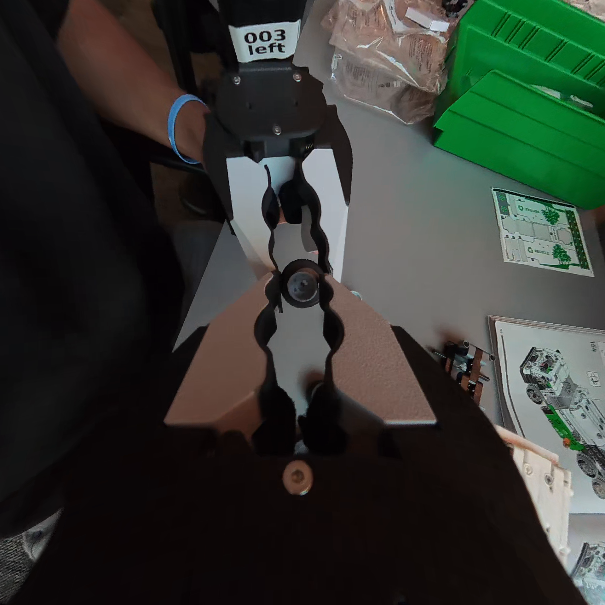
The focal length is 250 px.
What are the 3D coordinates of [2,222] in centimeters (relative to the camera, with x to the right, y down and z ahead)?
(-19.1, -5.1, 16.2)

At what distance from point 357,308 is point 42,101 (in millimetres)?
252

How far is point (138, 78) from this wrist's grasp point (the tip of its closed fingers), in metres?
0.289

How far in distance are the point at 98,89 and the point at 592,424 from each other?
632 mm

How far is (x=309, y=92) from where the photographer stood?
0.169m

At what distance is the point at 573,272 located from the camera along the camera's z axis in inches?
13.61

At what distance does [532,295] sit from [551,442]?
169 millimetres

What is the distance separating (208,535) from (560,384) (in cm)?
39.6

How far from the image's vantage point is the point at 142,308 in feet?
0.956

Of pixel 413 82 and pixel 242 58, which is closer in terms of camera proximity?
pixel 242 58

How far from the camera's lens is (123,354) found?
0.276 metres

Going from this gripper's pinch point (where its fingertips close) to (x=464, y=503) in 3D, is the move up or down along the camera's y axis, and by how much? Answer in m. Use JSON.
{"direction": "down", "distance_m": 0.052}

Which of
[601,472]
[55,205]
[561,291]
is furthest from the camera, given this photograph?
[561,291]

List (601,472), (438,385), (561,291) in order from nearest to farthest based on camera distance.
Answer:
(438,385)
(601,472)
(561,291)

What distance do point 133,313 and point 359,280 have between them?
0.828 ft

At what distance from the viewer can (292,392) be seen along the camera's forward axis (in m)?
0.237

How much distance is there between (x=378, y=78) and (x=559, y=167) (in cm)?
27.5

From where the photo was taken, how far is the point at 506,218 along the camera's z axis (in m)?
0.350

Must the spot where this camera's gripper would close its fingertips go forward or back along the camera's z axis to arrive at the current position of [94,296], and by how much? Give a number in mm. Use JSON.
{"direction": "forward", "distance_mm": 79}

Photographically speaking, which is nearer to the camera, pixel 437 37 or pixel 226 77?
pixel 226 77

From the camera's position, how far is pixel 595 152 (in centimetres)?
30.7

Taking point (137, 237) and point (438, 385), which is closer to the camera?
point (438, 385)

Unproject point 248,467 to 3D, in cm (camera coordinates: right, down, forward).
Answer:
(-1.1, 3.3, 5.1)

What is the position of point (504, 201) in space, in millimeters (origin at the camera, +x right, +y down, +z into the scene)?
(285, -143, 359)

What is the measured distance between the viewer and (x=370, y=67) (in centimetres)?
35.9

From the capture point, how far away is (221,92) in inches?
6.33

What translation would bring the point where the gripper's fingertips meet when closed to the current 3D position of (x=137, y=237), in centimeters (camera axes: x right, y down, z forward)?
(-18.5, -5.8, 13.5)
